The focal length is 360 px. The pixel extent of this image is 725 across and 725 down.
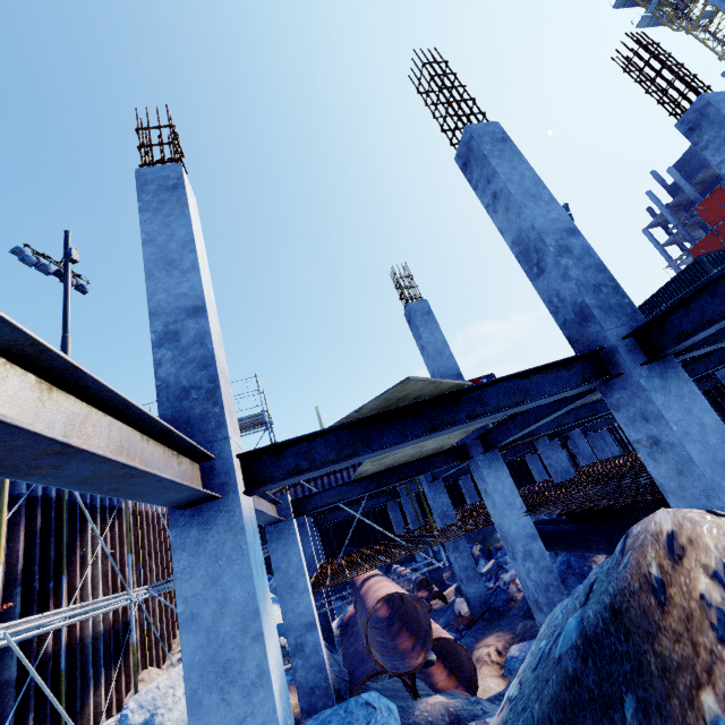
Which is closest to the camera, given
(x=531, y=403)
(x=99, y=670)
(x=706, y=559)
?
(x=706, y=559)

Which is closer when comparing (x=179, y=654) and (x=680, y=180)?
(x=179, y=654)

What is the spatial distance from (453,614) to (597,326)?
1174 cm

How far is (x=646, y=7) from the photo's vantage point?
132ft

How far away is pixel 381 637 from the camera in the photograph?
8.80 meters

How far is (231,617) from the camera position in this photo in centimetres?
285

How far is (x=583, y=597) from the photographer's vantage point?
1.22 metres

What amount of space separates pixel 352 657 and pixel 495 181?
9.94 m

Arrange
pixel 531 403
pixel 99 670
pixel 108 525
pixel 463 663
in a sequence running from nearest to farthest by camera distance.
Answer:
pixel 531 403, pixel 463 663, pixel 99 670, pixel 108 525

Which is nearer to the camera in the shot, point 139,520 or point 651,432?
point 651,432

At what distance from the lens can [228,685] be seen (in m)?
2.68

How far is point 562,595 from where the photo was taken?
7504 millimetres

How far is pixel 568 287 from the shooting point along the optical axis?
185 inches

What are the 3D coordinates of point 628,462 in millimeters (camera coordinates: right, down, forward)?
(8175, 3085, 11156)

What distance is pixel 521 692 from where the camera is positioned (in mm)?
1333

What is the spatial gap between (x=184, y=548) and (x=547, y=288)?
5.23 m

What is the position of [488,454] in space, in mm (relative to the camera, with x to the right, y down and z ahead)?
(3016, 2205, 8656)

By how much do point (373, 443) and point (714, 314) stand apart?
11.5 ft

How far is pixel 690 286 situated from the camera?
20172 millimetres

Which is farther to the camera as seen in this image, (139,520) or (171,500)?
(139,520)

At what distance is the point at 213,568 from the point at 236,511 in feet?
1.47

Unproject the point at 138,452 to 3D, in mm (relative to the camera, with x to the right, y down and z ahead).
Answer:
(-1371, 552, 2221)

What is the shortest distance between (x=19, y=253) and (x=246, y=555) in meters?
19.1
